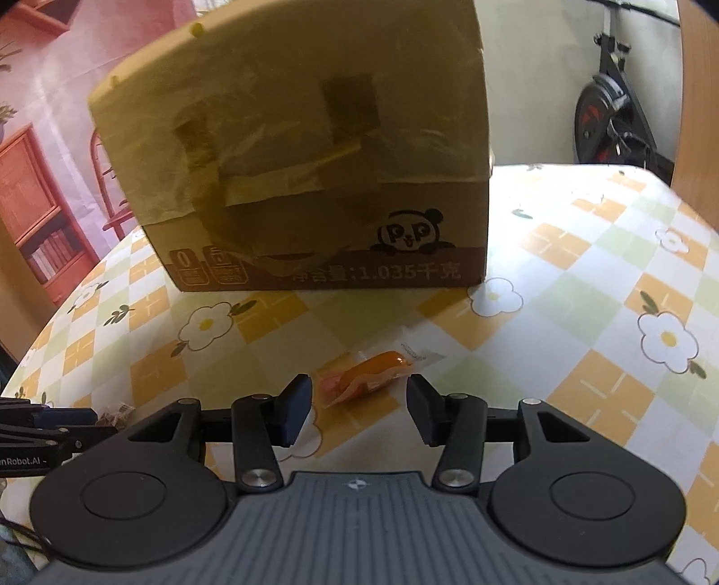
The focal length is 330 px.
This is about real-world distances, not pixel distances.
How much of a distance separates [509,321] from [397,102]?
0.152 metres

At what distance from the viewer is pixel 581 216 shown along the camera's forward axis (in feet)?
0.908

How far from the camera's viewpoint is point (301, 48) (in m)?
0.143

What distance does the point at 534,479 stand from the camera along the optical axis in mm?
51

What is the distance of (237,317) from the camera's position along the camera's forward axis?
26.8 centimetres

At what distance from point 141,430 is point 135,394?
0.203 meters

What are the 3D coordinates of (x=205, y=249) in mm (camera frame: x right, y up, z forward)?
(-127, 42, 265)

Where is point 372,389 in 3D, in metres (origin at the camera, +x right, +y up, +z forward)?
(0.010, -0.051, 0.189)

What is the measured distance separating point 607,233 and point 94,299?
607 millimetres

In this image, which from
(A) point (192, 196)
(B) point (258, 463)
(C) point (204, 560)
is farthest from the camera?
(A) point (192, 196)

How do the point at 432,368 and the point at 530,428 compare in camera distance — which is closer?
the point at 530,428

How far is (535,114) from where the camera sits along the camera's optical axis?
121.7cm

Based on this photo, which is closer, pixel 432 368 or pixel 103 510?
pixel 103 510

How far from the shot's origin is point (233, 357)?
23.5 cm

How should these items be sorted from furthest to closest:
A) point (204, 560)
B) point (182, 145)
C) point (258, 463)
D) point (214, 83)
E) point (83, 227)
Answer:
1. point (83, 227)
2. point (182, 145)
3. point (214, 83)
4. point (258, 463)
5. point (204, 560)

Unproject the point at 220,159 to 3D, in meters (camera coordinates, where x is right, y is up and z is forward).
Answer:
(-0.090, 0.094, 0.200)

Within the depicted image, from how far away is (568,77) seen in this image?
1.031 metres

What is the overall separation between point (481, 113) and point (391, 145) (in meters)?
0.055

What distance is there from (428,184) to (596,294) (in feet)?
0.491

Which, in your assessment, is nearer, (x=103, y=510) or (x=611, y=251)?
(x=103, y=510)

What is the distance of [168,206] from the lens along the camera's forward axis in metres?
0.237

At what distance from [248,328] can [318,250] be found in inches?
3.24

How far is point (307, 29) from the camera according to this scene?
13.4 centimetres
